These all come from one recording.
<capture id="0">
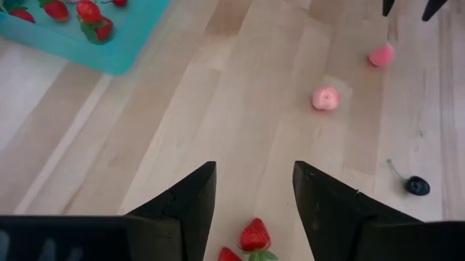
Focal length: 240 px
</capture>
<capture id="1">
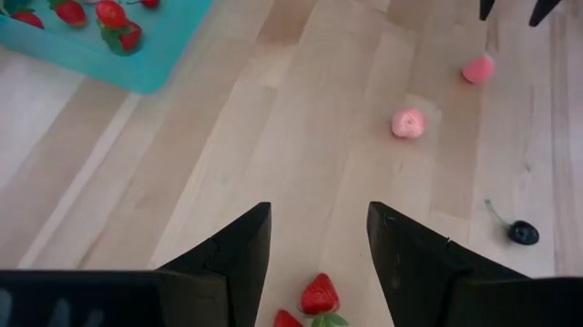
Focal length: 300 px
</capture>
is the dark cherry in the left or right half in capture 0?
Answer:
right
